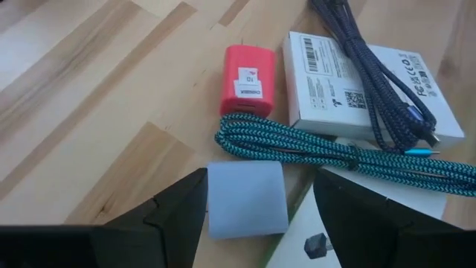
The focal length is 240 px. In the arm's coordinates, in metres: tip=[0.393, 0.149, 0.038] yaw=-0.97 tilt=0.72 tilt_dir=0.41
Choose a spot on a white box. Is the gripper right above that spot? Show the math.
White box: pixel (327, 88)
Spot straight below the gripper: (250, 184)
Gap right in the image ≈ 0.053 m
Gap up in the image ≈ 0.065 m
Image right, in the arm's axes = (cos(yaw), sin(yaw)) = (cos(-0.97), sin(-0.97)) = (0.565, -0.825)
Image up, in the arm's axes = (-sin(yaw), cos(yaw)) = (0.825, 0.565)
Move = gap right * image right + gap up * image up = 0.053 * (0.565, -0.825) + 0.065 * (0.825, 0.565) = (0.084, -0.007) m
New position = tip + move = (0.393, 0.149) + (0.084, -0.007) = (0.477, 0.142) m
Length of the move = sqrt(0.084^2 + (-0.007)^2) = 0.084 m
Lined up (within 0.02 m)? 0.084 >= 0.02, so no
